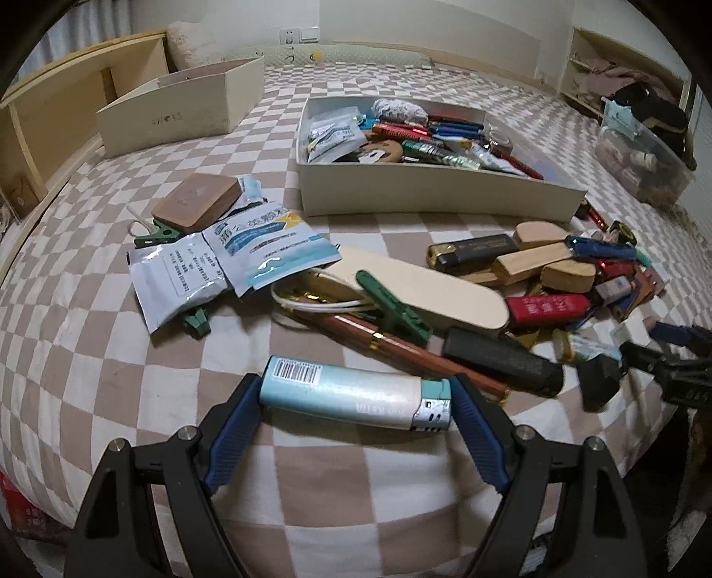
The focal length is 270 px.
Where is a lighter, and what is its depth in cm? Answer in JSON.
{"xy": [356, 394], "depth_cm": 10.4}
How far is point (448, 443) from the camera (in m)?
0.112
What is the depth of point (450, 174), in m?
0.193
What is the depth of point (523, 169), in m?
0.259
